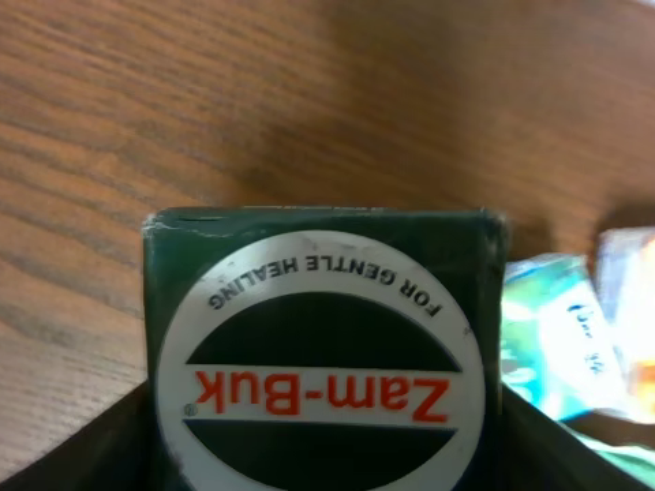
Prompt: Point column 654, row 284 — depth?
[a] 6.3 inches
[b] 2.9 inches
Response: a

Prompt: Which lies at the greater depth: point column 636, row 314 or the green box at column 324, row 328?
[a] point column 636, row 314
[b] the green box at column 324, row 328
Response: a

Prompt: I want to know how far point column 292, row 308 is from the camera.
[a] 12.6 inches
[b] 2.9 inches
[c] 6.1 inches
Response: b

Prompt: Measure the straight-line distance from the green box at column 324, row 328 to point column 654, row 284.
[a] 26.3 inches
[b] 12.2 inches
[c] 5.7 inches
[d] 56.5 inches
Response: c

